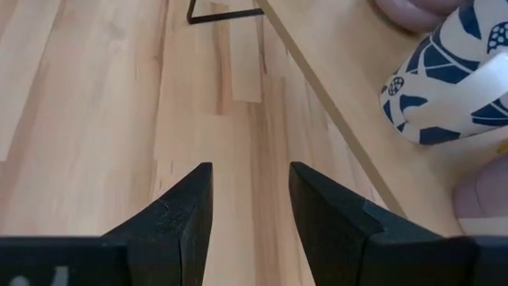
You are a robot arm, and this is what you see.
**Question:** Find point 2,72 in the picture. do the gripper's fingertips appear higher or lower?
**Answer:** lower

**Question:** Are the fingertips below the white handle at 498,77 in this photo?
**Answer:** yes

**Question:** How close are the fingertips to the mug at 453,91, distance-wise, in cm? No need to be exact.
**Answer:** 13

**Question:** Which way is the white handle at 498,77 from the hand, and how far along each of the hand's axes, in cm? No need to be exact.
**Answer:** 13 to the right; 2 up; 5 forward

